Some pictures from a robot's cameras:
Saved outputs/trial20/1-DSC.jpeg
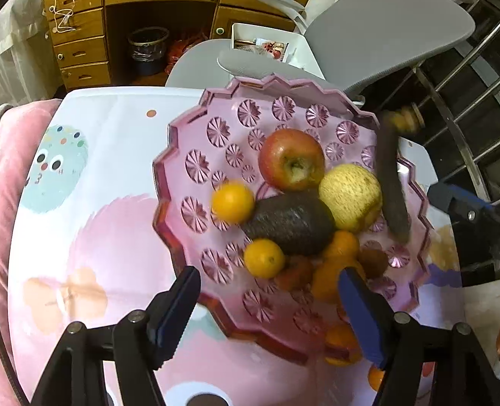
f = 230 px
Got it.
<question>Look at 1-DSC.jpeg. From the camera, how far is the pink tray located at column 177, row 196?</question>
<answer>16.5 cm</answer>
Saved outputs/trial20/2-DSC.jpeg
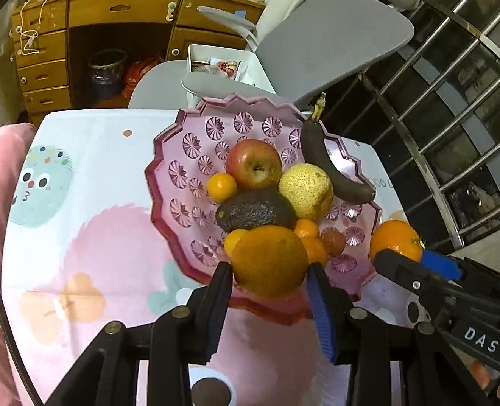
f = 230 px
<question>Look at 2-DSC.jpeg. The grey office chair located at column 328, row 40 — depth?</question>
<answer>47.0 cm</answer>
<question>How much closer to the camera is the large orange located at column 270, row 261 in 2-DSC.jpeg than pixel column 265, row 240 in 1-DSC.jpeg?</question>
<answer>7.1 cm</answer>
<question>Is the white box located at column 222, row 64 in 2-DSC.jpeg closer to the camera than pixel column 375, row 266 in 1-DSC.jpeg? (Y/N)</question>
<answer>N</answer>
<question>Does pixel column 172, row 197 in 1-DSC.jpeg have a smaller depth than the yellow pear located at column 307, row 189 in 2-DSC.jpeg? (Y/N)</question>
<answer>Y</answer>
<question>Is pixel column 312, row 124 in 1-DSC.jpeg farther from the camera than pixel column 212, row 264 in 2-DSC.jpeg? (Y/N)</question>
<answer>Y</answer>
